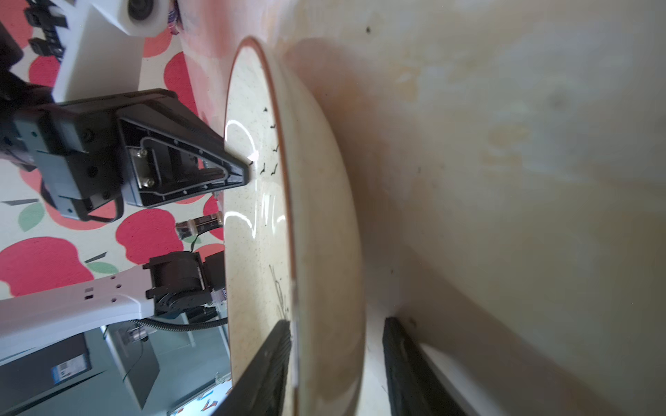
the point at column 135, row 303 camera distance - 32.8 centimetres
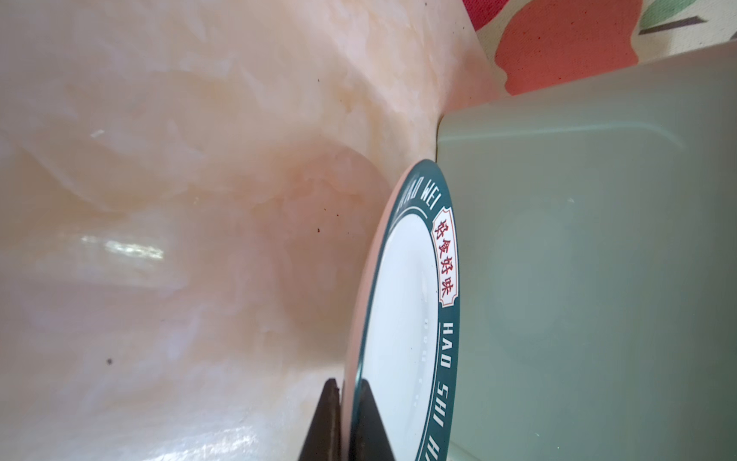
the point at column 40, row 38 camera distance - 7.5 centimetres
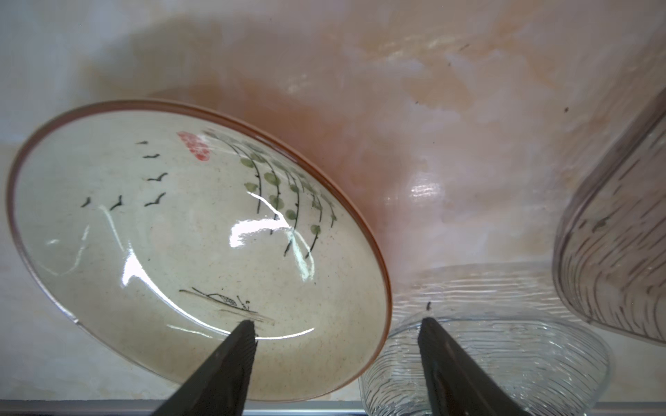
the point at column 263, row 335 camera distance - 17.0 centimetres
